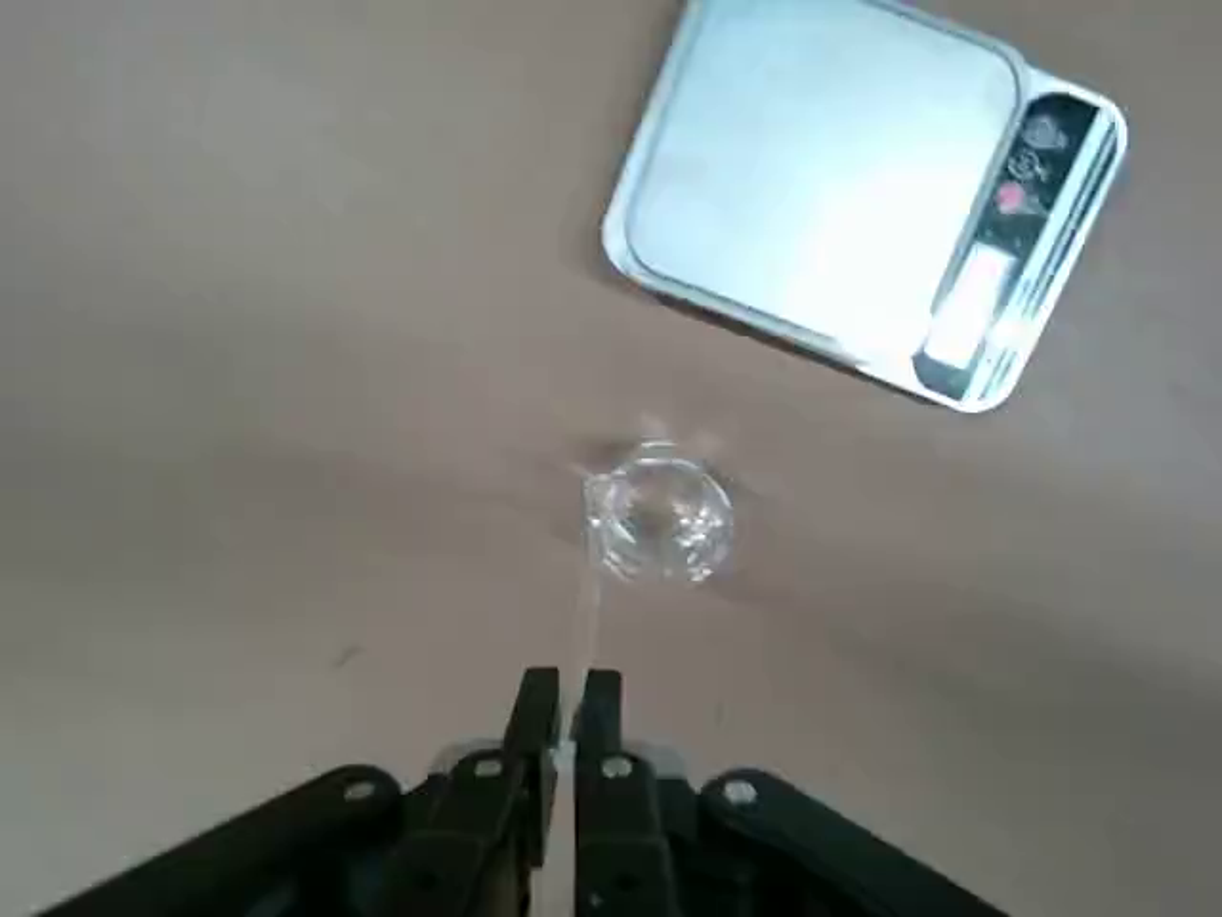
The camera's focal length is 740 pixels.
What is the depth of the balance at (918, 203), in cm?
33.4
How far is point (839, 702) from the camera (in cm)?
39.5
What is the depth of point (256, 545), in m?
0.392
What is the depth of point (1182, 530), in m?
0.372
